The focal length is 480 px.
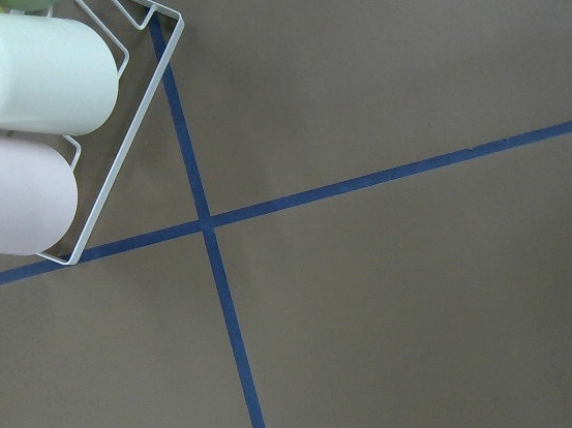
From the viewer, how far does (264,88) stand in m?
0.412

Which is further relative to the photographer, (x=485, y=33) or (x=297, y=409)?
(x=485, y=33)

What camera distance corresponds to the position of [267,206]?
1.319ft

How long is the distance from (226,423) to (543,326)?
0.275 metres

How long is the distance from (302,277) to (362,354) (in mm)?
80

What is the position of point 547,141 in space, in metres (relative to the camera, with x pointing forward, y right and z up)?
(0.410, 0.226, 0.063)

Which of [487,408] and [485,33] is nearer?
[487,408]

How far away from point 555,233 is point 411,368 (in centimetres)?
16.9

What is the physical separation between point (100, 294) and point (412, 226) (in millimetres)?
262

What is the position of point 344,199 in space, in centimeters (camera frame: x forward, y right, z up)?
(40.3, 5.0, 1.3)

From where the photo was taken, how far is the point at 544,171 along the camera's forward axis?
40.8 cm

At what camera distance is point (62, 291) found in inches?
15.46

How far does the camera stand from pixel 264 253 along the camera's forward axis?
39.8 centimetres

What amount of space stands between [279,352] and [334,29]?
0.277 meters

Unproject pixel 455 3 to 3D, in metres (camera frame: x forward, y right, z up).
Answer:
(0.422, 0.149, 0.184)

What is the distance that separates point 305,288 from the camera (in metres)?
0.395

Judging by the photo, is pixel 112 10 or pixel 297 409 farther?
pixel 112 10

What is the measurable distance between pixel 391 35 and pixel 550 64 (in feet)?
0.467

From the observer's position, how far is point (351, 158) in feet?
1.335

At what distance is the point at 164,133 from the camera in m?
0.407

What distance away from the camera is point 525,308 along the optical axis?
0.396 metres
